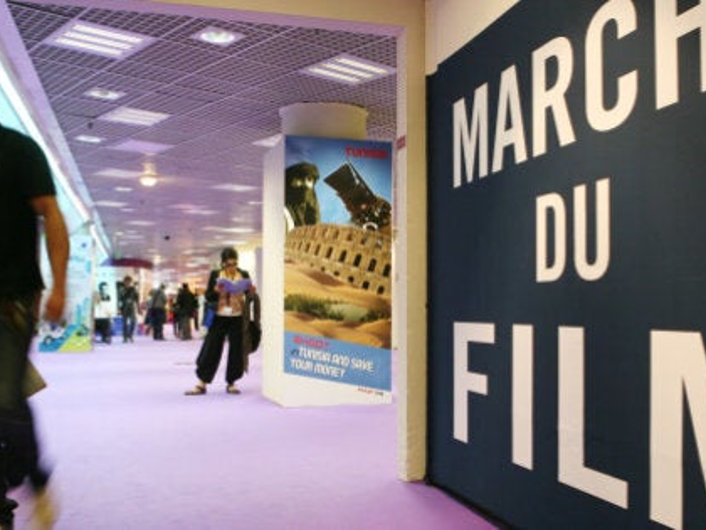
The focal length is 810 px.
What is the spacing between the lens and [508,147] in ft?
11.0

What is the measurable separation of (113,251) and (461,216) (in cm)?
3210

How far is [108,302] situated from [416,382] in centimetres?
1765

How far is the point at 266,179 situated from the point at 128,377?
3.71 m

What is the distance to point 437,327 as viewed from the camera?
164 inches

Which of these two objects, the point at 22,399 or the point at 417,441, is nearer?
the point at 22,399

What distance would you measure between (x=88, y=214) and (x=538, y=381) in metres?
18.5

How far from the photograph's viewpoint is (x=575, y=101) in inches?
111

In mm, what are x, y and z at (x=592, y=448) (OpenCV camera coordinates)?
(789, 604, 2677)

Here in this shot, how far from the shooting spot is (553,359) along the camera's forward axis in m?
2.96

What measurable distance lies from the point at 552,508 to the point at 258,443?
2810 millimetres

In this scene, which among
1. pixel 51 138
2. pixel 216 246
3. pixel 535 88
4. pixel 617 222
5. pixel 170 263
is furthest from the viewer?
pixel 170 263

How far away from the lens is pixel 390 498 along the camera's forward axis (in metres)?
3.84

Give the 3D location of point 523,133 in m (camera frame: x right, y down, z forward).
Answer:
(0.68, -0.52, 3.22)

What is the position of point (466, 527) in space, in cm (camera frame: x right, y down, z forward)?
(46, 107, 333)

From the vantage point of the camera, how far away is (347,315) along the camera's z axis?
776 centimetres

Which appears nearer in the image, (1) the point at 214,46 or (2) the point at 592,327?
(2) the point at 592,327

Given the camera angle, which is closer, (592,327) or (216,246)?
(592,327)

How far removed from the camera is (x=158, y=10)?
4174 mm

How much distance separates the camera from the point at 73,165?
13.0 m

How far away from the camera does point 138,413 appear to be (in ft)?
22.6

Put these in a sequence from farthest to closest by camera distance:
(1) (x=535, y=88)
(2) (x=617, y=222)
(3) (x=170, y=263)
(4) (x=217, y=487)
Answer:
(3) (x=170, y=263), (4) (x=217, y=487), (1) (x=535, y=88), (2) (x=617, y=222)

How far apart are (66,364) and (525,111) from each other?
1107 centimetres
